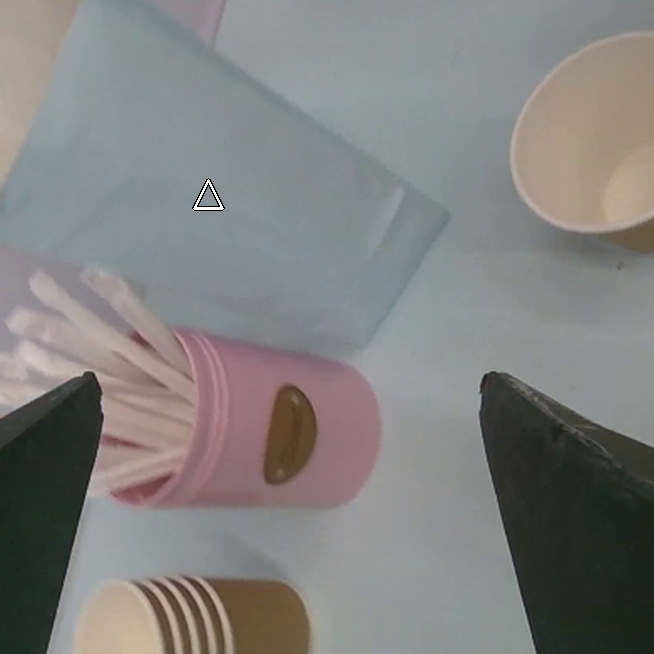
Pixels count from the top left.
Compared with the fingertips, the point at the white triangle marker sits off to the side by 40 mm to the left.
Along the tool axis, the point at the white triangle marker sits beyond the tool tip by 165 mm.
